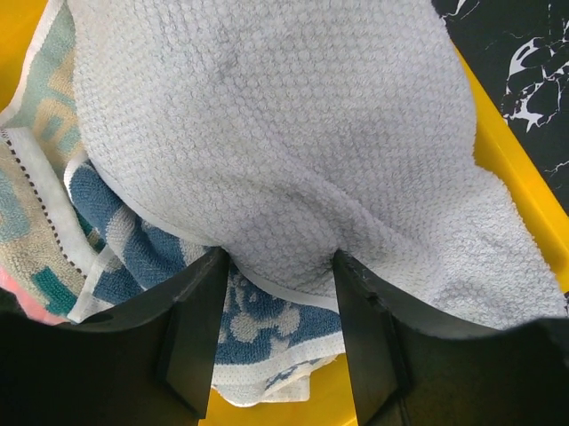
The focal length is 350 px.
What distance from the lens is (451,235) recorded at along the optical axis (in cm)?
18.1

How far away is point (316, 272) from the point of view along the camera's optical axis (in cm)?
15.6

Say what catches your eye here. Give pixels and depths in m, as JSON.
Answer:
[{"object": "whitish waffle-weave towel", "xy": [267, 124], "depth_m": 0.141}, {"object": "blue-and-white patterned towel", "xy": [258, 319], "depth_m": 0.159}, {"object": "yellow tray", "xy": [507, 151], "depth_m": 0.177}]

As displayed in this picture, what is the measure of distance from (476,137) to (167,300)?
173mm

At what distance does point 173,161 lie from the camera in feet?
0.469

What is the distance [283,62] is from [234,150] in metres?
0.040

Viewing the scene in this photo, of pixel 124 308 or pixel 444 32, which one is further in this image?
pixel 444 32

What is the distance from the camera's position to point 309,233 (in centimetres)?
14.8

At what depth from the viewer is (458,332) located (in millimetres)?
65

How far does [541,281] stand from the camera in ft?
0.586

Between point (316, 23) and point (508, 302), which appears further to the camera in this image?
point (508, 302)

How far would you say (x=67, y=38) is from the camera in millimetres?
201

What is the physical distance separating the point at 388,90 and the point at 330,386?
0.179 meters

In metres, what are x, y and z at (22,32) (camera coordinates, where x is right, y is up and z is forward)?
(-0.173, 0.121, 0.226)

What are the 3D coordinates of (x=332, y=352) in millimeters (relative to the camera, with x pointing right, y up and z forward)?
(24, -69, 175)

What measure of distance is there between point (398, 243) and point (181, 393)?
114mm

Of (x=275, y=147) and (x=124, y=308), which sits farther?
(x=275, y=147)

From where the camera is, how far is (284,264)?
0.496 ft
